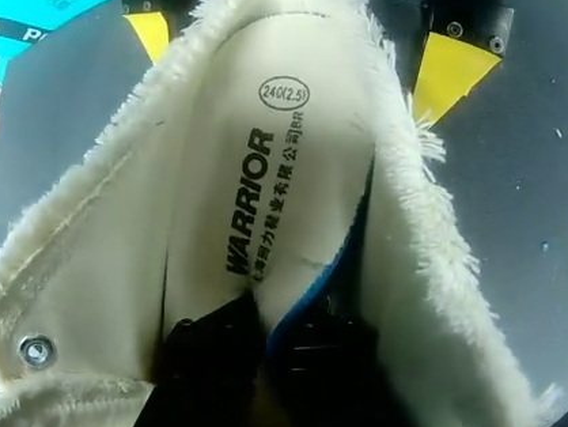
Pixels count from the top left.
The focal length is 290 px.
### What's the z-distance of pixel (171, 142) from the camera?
85 millimetres

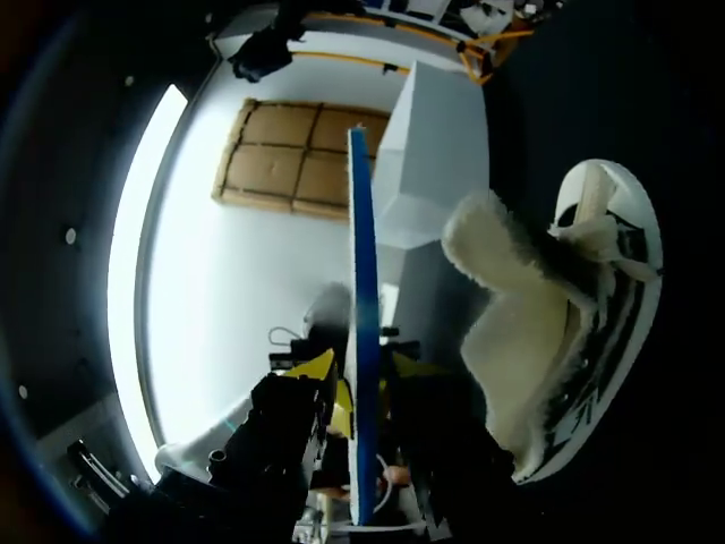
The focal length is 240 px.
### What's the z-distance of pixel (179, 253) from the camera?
1439 millimetres

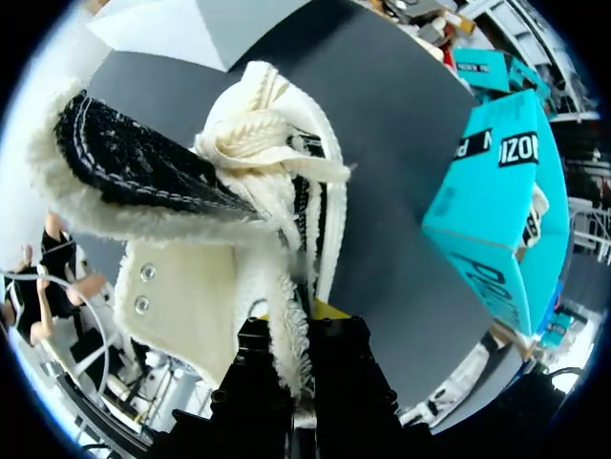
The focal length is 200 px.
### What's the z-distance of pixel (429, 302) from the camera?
274 millimetres

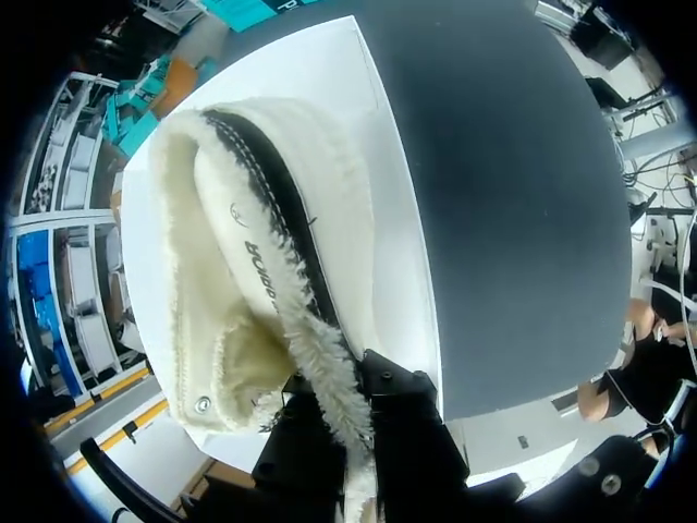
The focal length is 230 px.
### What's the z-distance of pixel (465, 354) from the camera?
239 millimetres

